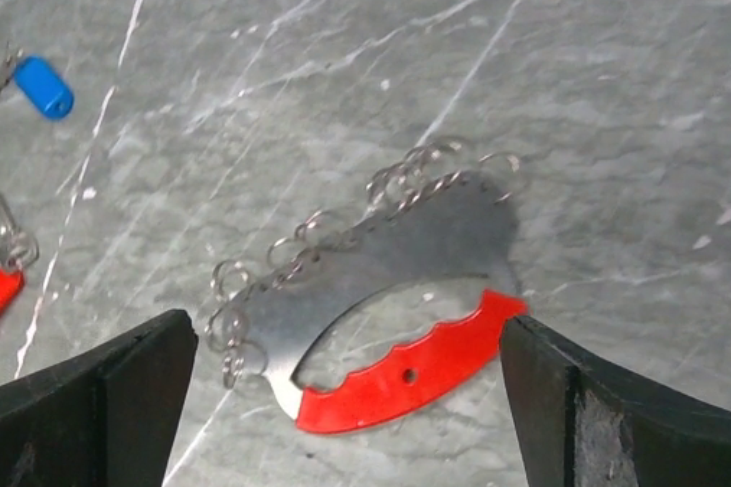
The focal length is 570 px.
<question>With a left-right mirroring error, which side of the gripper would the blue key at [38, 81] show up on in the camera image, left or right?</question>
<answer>right</answer>
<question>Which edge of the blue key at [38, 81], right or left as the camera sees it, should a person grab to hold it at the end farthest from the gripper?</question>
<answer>left</answer>
